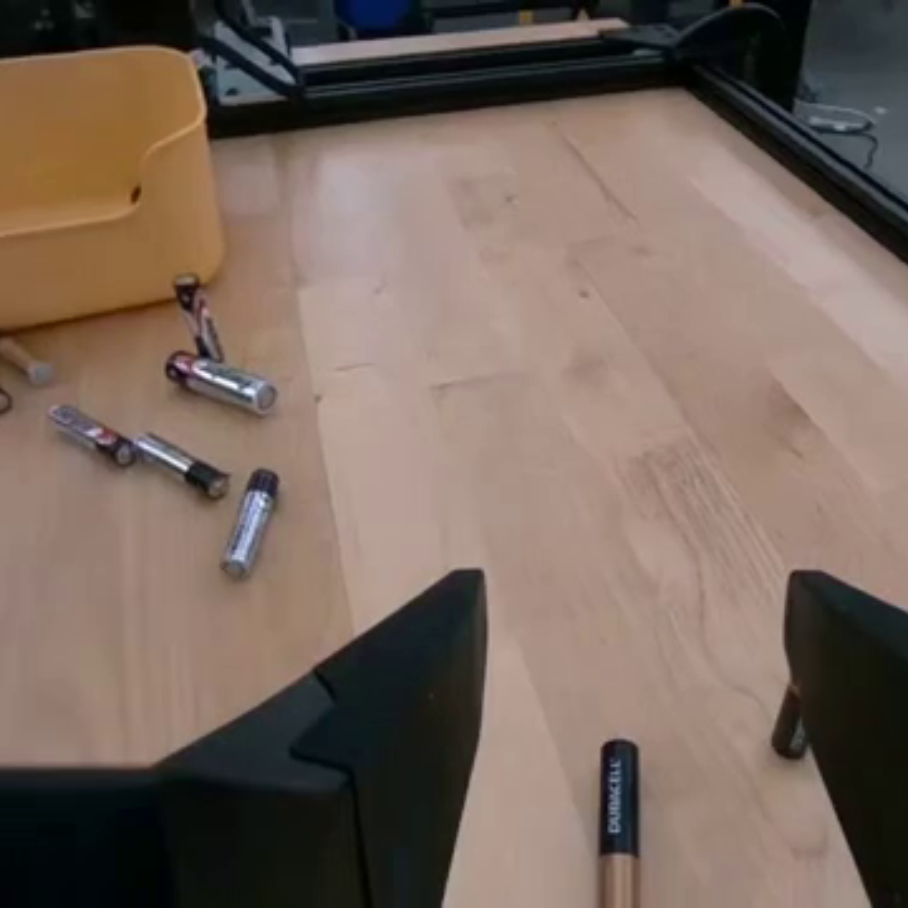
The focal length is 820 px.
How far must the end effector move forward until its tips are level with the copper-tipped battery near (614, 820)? 6.6 cm or so.
